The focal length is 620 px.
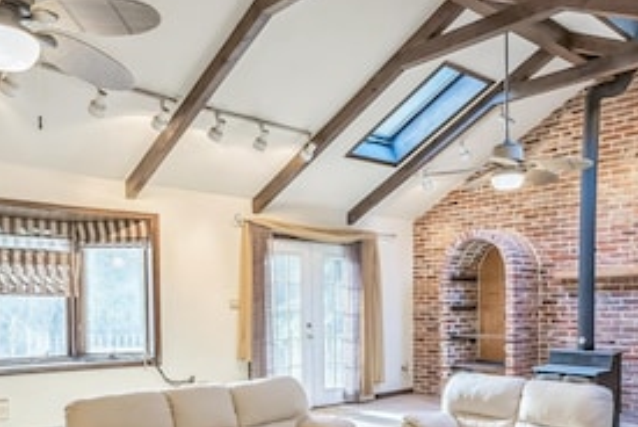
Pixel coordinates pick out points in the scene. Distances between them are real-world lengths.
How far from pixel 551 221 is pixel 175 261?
13.6 ft

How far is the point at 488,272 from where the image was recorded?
26.4ft

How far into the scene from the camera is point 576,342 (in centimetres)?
660

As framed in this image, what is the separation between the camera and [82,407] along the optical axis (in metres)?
3.58

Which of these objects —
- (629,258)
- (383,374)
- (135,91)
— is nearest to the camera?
(135,91)

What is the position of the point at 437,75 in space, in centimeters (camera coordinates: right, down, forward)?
(120, -134, 650)

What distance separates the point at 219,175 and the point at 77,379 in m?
2.37

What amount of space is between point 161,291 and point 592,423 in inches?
158

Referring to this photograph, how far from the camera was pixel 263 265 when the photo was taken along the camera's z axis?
6.79 m

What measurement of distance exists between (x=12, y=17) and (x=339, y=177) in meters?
4.78

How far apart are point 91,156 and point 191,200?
1.17 m

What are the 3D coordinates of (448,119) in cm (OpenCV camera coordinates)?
(144, -98, 704)

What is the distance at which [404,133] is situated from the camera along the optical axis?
7.37 meters

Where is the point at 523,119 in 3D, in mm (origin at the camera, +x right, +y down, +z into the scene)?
(2339, -1019, 7275)

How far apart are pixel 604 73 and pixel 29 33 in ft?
15.7

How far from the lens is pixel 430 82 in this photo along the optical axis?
21.7ft

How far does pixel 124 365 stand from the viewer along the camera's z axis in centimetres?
572

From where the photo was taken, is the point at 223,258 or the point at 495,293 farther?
the point at 495,293

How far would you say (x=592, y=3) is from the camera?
4.27m

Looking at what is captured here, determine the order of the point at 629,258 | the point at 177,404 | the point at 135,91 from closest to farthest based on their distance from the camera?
the point at 177,404 < the point at 135,91 < the point at 629,258

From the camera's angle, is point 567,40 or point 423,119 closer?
point 567,40

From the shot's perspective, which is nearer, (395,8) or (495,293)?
(395,8)

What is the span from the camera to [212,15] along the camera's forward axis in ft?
14.8
